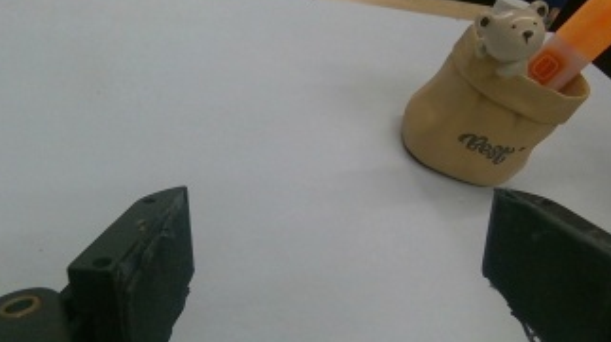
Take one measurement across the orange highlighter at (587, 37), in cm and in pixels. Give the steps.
Actual size: about 2.7 cm
Edges: (569, 18), (602, 52)
Size in pixels = sqrt((602 - 569)^2 + (52 - 18)^2) = 47 px
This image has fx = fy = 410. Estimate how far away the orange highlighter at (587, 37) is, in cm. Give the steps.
Depth = focal length * actual size / size in pixels = 410 * 2.7 / 47 = 23.6 cm
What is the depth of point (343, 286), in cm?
19.0
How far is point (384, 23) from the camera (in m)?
0.41
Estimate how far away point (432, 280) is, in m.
0.21
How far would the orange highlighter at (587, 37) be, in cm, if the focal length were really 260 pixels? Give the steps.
Depth = focal length * actual size / size in pixels = 260 * 2.7 / 47 = 14.9 cm
